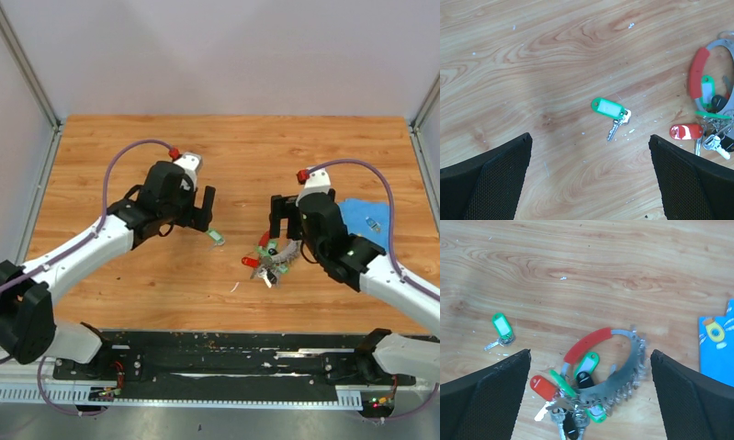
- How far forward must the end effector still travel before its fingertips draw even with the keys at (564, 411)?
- 17 millimeters
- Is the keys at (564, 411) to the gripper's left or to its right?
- left
